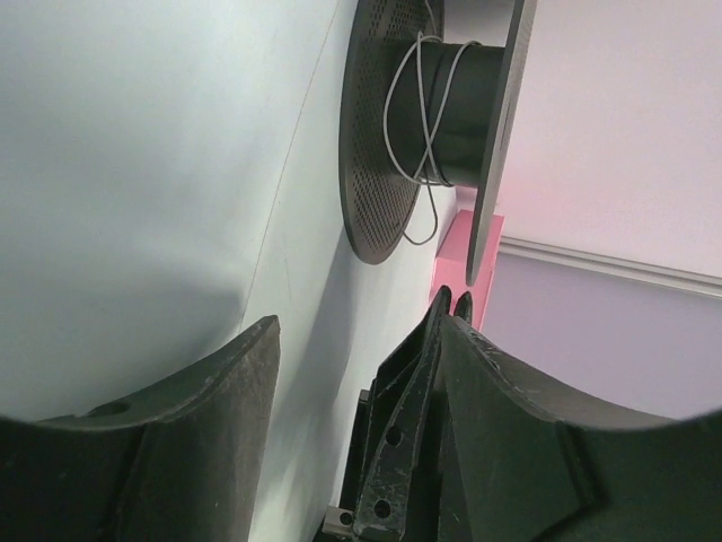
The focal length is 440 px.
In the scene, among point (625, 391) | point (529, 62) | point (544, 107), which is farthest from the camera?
point (625, 391)

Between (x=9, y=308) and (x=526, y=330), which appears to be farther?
(x=526, y=330)

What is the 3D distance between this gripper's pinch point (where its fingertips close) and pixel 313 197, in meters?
0.07

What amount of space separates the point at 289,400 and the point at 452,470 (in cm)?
8.8

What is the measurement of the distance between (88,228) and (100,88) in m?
0.03

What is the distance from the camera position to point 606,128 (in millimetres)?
418

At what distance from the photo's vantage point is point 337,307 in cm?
25.4

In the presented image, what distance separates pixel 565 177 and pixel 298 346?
18.26 inches

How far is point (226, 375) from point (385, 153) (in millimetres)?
195

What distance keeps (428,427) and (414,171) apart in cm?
15.3

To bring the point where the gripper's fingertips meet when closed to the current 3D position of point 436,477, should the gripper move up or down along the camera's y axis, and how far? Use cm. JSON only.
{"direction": "down", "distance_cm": 8.6}

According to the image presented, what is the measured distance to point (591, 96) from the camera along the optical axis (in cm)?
37.8

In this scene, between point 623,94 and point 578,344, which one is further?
point 578,344

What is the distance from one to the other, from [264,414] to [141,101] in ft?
0.29

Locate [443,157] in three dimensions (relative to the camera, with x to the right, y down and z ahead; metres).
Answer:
(0.046, -0.068, 0.257)

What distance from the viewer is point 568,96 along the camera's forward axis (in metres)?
0.39

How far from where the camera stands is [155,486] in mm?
63

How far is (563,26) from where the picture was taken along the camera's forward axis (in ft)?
1.02

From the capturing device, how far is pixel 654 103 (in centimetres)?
36.6

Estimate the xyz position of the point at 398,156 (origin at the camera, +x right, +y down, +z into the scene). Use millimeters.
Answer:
(21, -72, 271)

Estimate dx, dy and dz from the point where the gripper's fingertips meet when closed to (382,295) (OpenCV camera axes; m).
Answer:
(0.016, -0.001, 0.202)

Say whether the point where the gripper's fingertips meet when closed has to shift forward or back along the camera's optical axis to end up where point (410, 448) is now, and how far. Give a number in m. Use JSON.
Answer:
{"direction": "forward", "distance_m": 0.072}

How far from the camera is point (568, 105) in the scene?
0.40 m

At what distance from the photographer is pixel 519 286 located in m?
0.86

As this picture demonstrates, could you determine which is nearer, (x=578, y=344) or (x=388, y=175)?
(x=388, y=175)

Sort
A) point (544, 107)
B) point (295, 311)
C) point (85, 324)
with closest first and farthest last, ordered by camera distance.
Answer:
point (85, 324), point (295, 311), point (544, 107)

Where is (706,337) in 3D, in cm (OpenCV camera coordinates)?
(59.9, 10.9, 76.4)
